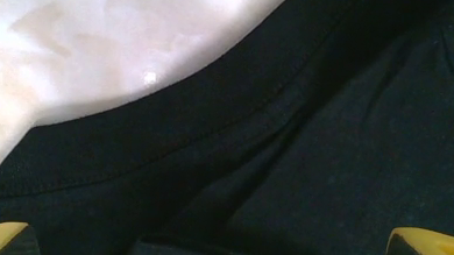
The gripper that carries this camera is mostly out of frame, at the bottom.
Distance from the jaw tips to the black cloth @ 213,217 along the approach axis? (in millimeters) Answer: About 48 millimeters, forward only.
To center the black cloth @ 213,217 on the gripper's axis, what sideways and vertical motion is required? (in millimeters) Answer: Move 1 millimeter right and 35 millimeters down.
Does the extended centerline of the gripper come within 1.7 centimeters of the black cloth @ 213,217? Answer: No
